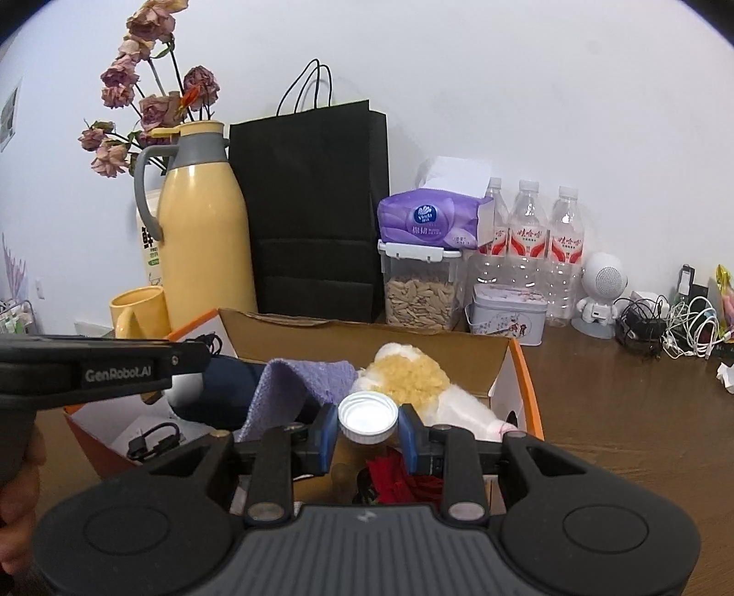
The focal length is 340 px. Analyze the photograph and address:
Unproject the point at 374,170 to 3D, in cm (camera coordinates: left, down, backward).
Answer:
(-0.8, -22.0, -43.1)

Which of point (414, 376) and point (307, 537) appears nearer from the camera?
point (307, 537)

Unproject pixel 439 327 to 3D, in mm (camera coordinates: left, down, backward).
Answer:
(-97, -5, -460)

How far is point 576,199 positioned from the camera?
424 millimetres

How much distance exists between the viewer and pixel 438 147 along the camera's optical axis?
48.4cm

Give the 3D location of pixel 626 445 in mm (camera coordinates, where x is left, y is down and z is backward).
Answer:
(-244, 108, -240)

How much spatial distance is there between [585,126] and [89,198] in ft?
4.130

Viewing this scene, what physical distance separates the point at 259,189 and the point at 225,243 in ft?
0.447

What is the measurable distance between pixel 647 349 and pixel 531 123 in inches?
15.80

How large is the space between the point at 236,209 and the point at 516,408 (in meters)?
0.403

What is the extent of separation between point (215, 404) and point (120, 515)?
19.2 cm

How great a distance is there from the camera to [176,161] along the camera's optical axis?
0.358 m

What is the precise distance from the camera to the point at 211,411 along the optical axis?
22.1 centimetres

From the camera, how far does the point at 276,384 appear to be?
17.8 centimetres

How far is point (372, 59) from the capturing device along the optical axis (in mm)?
444

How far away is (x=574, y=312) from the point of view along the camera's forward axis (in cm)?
50.1

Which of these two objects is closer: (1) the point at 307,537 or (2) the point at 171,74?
(1) the point at 307,537

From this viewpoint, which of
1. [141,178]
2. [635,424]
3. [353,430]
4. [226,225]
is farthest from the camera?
[226,225]

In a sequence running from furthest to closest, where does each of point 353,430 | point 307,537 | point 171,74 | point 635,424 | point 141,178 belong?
point 171,74 → point 141,178 → point 635,424 → point 353,430 → point 307,537

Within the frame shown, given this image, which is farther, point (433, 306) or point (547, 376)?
point (433, 306)

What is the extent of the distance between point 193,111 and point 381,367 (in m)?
0.481

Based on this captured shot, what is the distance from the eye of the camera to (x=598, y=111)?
0.374m

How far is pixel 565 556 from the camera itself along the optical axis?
3.9 centimetres
